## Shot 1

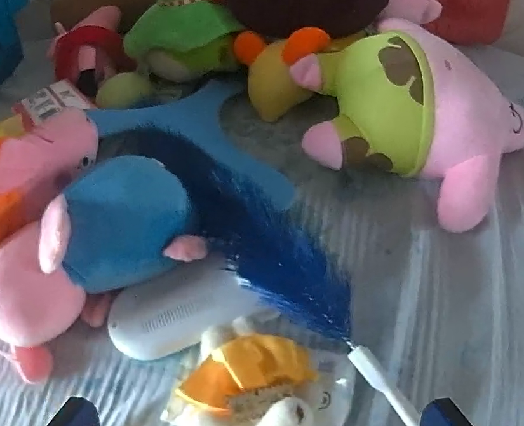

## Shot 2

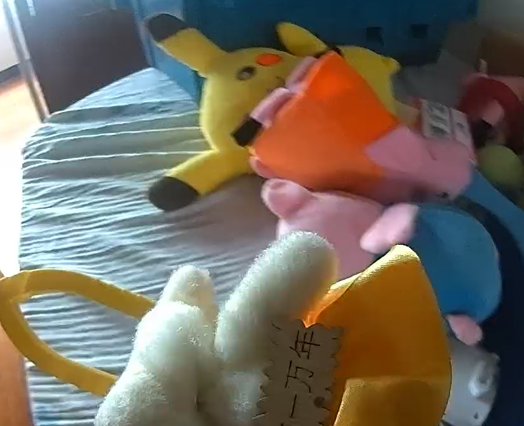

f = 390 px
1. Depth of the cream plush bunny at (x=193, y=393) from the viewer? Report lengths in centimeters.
7.1
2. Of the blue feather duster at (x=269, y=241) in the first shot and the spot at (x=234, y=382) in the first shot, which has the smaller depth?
spot at (x=234, y=382) in the first shot
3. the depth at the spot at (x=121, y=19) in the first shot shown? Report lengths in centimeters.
53.6
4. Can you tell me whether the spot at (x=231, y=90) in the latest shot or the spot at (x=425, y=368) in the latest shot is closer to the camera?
spot at (x=425, y=368) in the latest shot
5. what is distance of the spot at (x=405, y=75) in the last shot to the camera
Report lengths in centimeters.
65.7
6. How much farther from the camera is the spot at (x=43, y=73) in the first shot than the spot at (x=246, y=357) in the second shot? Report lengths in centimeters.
49.7
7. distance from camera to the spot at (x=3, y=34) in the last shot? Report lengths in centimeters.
296.3
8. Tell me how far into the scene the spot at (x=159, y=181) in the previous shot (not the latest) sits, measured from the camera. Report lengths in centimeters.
25.8
